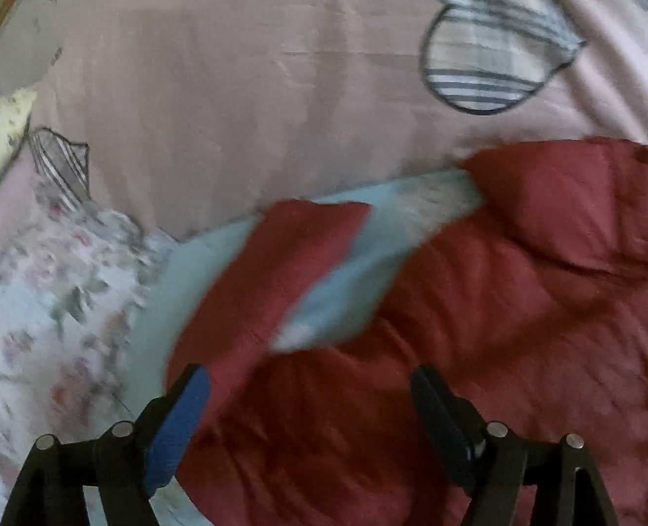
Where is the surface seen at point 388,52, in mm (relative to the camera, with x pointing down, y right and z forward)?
(-193, 60, 224)

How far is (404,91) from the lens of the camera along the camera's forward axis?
0.249m

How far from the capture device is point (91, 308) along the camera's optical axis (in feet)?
0.898

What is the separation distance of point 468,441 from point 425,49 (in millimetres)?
292

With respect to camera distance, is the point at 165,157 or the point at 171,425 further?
the point at 165,157

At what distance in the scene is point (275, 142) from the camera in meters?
0.307

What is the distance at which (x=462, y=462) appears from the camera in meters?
0.065

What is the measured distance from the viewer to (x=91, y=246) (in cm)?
29.4

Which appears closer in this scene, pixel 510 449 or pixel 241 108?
pixel 510 449

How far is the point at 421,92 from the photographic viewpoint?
0.811 feet

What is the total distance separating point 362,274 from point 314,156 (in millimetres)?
141

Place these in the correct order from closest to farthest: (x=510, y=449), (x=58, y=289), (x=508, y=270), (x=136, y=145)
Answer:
(x=510, y=449) → (x=508, y=270) → (x=58, y=289) → (x=136, y=145)

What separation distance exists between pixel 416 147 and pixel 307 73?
0.133 meters

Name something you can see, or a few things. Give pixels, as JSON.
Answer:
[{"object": "floral pillow", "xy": [29, 308]}]

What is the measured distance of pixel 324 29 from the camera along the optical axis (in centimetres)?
21.6

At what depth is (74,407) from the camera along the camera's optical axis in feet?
0.727

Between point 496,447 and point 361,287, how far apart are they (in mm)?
205

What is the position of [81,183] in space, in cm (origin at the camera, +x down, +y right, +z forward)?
(-12.2, -34.0, 32.0)
